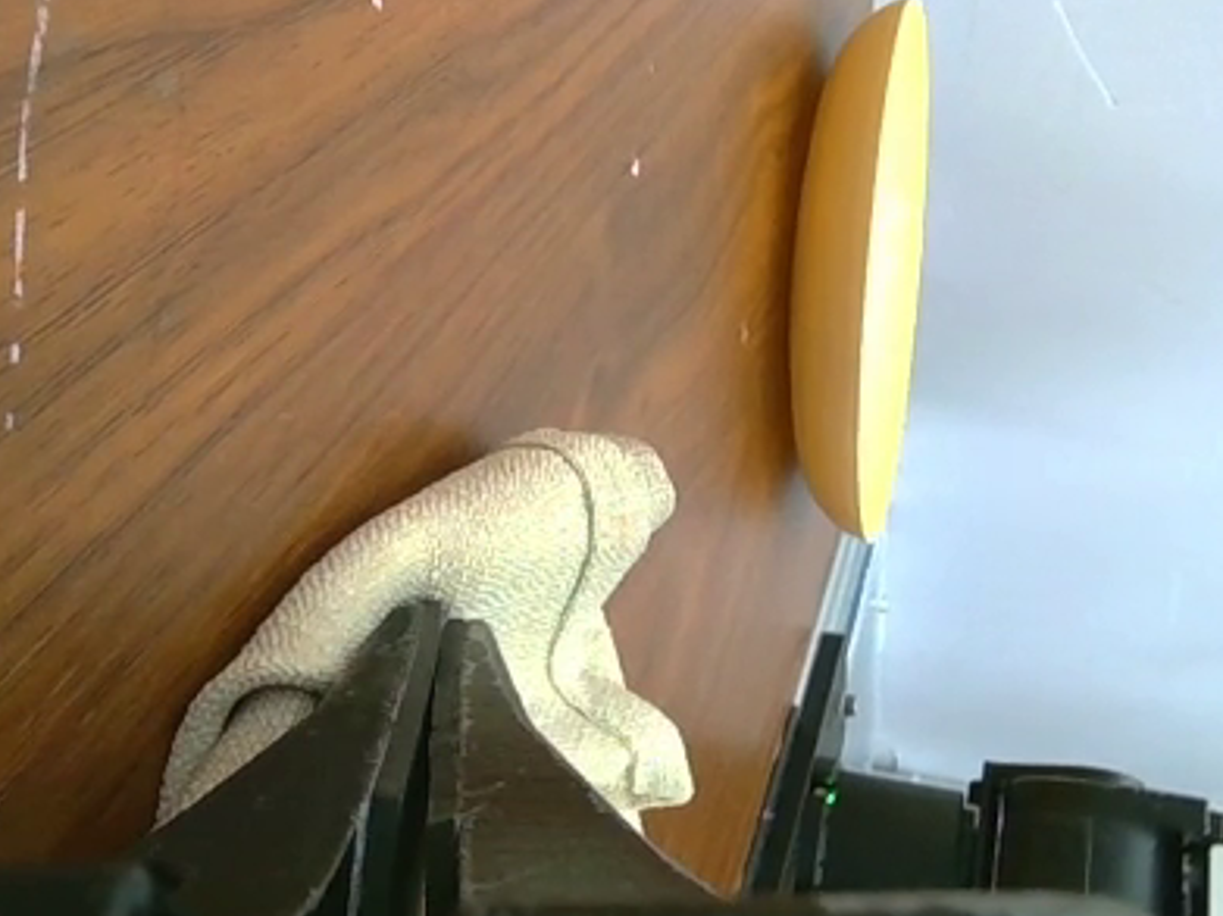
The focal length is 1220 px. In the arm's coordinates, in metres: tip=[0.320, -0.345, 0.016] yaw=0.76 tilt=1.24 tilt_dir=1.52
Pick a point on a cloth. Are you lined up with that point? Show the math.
Cloth: at (523, 542)
Where the gripper would land if lowered straight down: (364, 632)
Gap right in the image ≈ 0.021 m
Gap up in the image ≈ 0.009 m
Image right, in the arm's axes = (cos(yaw), sin(yaw)) = (cos(0.76), sin(0.76)) = (0.725, 0.689)
Image up, in the arm's axes = (-sin(yaw), cos(yaw)) = (-0.689, 0.725)
Move = gap right × image right + gap up × image up = 0.021 × (0.725, 0.689) + 0.009 × (-0.689, 0.725) = (0.009, 0.021) m
New position = tip + move = (0.320, -0.345) + (0.009, 0.021) = (0.329, -0.324) m
Length of the move = √(0.009² + 0.021²) = 0.023 m
Lined up (within 0.02 m)? 0.023 ≥ 0.02, so no
